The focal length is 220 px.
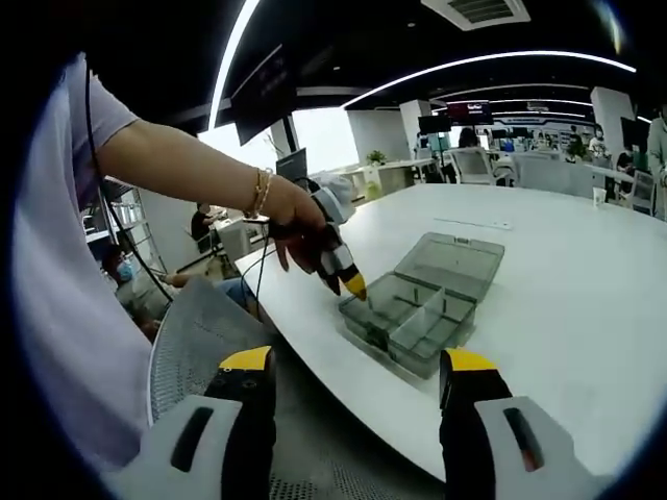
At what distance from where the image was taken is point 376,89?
13.103ft

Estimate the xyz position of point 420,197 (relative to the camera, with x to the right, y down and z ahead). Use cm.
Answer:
(34.9, -28.3, 102.7)

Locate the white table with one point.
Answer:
(584,302)

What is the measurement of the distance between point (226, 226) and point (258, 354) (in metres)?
2.391

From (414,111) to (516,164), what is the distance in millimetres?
4649

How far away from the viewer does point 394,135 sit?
19.116 feet

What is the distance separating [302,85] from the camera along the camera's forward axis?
3488 millimetres

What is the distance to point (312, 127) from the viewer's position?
15.411 ft

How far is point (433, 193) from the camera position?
1058 millimetres

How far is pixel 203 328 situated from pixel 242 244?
2.227 metres

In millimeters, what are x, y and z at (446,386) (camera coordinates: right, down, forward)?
(43, 59, 78)

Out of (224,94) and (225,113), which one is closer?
(224,94)

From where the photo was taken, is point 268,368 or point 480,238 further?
point 480,238

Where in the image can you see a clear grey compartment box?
(409, 318)

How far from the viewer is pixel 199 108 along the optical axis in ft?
8.511

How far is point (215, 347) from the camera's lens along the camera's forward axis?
0.216 m

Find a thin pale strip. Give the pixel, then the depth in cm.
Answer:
(474, 222), 59.7 cm

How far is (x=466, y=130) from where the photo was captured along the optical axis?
1.818 m

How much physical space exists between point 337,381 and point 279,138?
5153mm

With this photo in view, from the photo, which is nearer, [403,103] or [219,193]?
[219,193]
